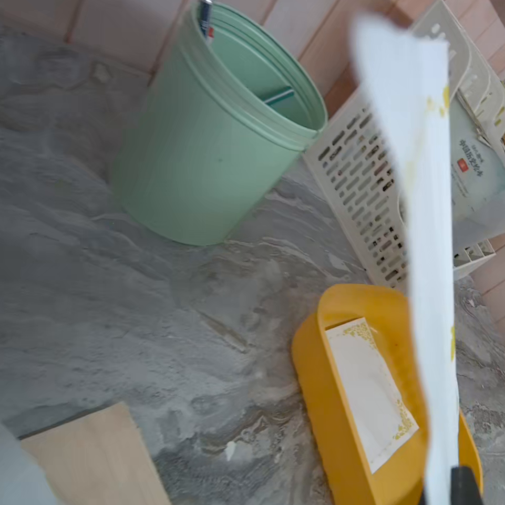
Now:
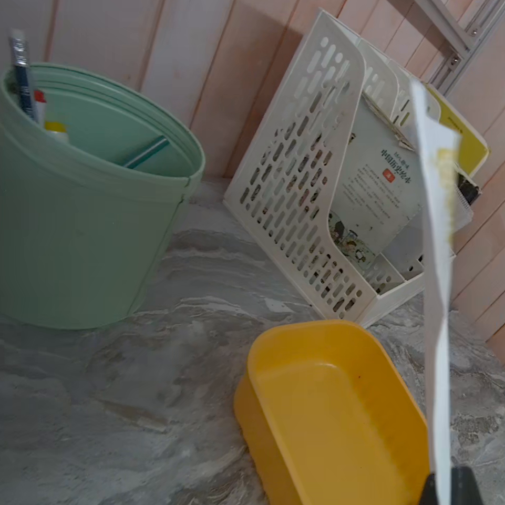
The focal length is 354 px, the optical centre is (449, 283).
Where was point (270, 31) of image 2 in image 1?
[378, 5]
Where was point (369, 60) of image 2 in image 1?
[472, 56]
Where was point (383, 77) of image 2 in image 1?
[477, 72]
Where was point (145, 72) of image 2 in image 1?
[266, 20]
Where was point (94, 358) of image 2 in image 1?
[195, 272]
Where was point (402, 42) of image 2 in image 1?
[490, 39]
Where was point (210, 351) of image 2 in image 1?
[283, 290]
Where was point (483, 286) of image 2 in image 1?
out of view
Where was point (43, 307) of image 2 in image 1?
[165, 217]
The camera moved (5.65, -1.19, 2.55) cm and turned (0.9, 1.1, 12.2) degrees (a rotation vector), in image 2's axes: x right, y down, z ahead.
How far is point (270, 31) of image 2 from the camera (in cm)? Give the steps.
Same point in image 1: (378, 5)
Lens distortion: small, but non-square pixels can throw off triangulation
Depth by eye ≈ 45.5 cm
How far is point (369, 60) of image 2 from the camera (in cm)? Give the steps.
Same point in image 1: (472, 56)
Lens distortion: small, but non-square pixels can throw off triangulation
Depth by eye ≈ 45.4 cm
